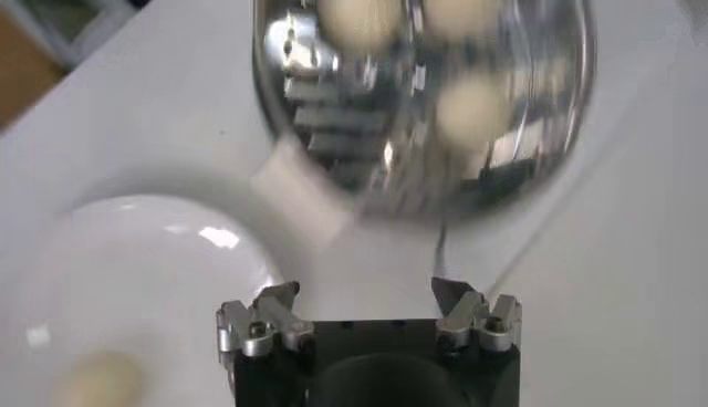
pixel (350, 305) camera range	20.0 in
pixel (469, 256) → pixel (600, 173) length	10.9 in
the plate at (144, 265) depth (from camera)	17.1 in
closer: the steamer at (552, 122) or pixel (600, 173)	The steamer at (552, 122)
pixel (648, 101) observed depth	24.6 in
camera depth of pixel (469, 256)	21.8 in
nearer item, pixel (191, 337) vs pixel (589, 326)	Pixel (191, 337)
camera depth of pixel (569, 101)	13.2 in
